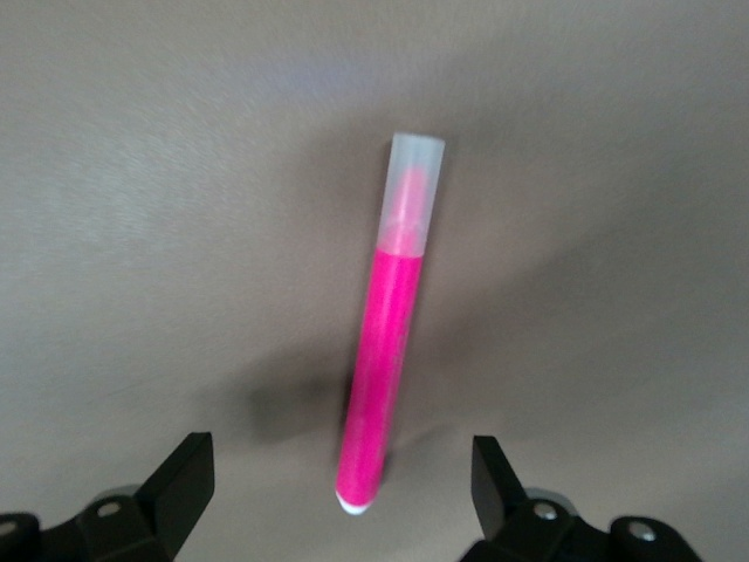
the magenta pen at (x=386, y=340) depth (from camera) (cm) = 14.3
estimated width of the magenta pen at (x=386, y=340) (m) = 0.015
